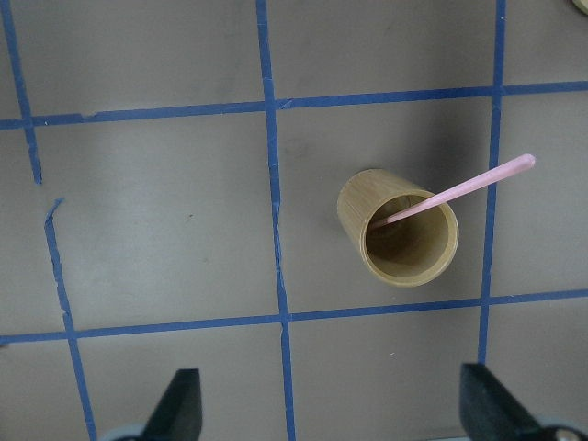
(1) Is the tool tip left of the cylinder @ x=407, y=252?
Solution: Yes
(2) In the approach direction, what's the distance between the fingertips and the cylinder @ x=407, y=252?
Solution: Looks like 25.1 centimeters.
